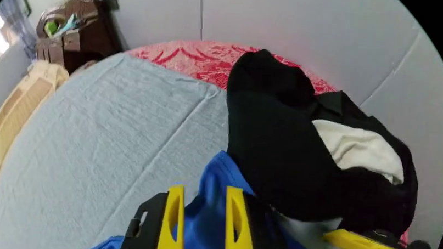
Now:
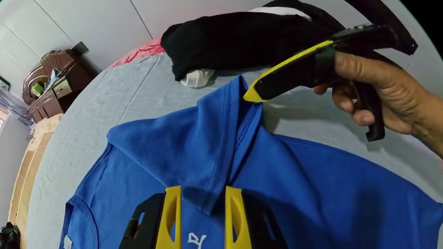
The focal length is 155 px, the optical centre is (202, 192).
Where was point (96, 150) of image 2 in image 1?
[81, 228]
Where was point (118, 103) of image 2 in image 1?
[124, 154]
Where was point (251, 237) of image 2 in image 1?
on the gripper
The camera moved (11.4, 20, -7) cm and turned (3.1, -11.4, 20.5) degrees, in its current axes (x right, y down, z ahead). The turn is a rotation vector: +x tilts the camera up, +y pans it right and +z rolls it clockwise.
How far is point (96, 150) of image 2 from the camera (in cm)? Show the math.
Match in image 1: (81, 228)
Lens distortion: too large to triangulate
Depth by eye ≈ 27.2 cm
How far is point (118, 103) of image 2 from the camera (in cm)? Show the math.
Match in image 1: (124, 154)
Lens distortion: too large to triangulate
Depth by eye ≈ 29.6 cm
